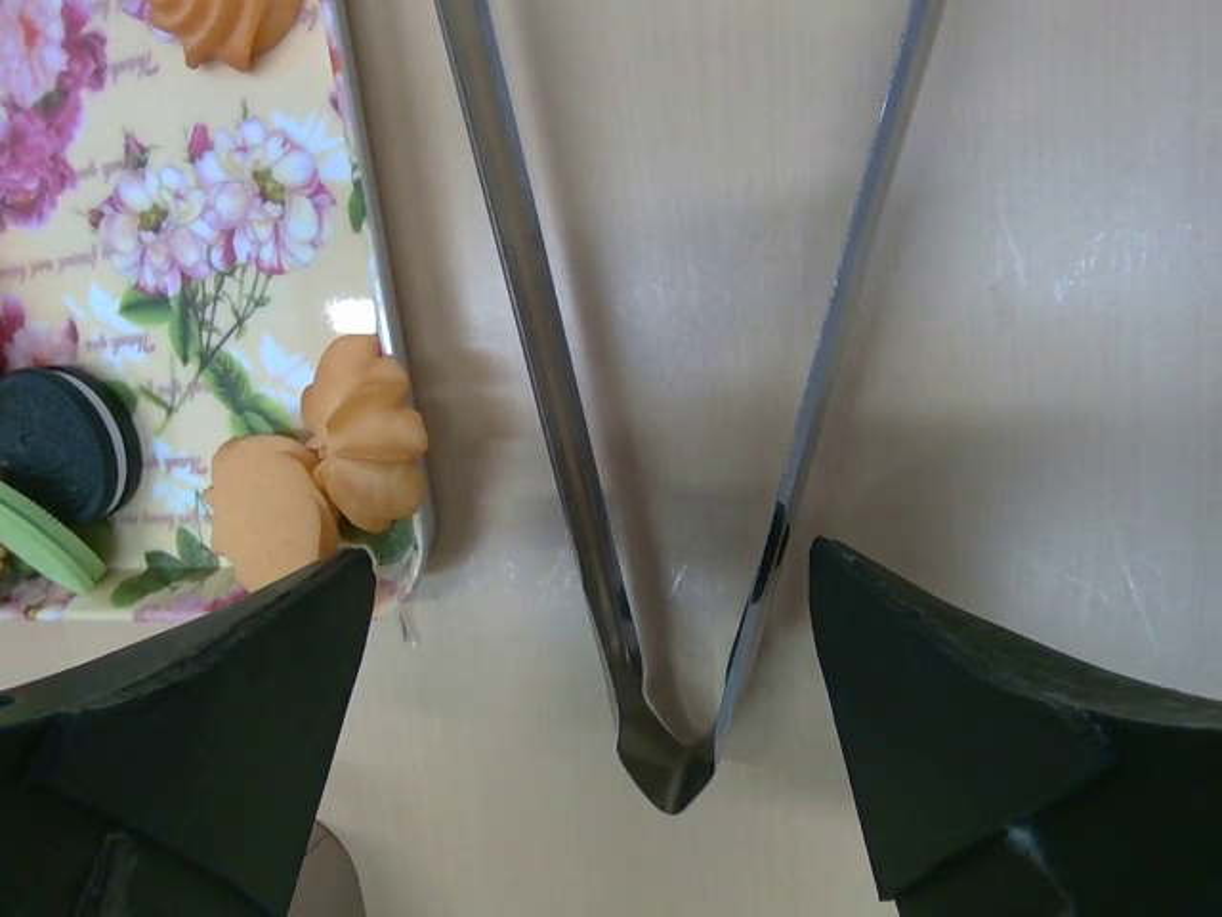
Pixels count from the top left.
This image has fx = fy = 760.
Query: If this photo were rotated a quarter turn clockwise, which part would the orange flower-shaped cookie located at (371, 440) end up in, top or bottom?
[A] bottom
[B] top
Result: B
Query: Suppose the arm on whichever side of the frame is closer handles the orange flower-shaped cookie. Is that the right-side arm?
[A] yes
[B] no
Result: B
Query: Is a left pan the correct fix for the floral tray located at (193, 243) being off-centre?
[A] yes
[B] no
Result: A
